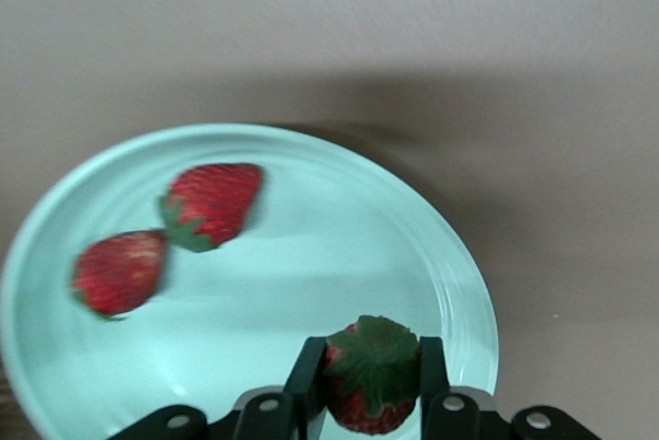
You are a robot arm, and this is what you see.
For the strawberry, is its width over 1 cm?
(1) No
(2) Yes
-> 2
How far off is the plate at (425, 250) from the strawberry at (370, 374)?
(1) 13.4 cm
(2) 7.2 cm
(3) 3.8 cm
(4) 25.0 cm
-> 2
What's the camera depth reading for the strawberry?
(1) 8.9 cm
(2) 5.9 cm
(3) 13.6 cm
-> 3
Depth reading at the plate?
(1) 20.1 cm
(2) 10.1 cm
-> 1
